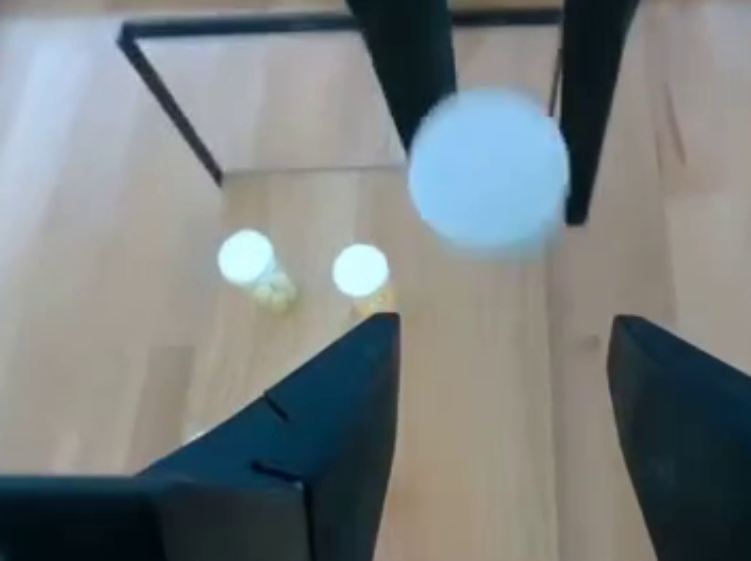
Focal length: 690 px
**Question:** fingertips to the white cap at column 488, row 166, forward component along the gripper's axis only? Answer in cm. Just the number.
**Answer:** 1.8

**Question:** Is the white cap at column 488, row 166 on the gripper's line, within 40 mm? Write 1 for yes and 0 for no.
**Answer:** 1

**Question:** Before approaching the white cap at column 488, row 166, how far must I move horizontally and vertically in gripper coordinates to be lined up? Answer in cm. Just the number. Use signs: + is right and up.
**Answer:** (-0.3, 2.6)

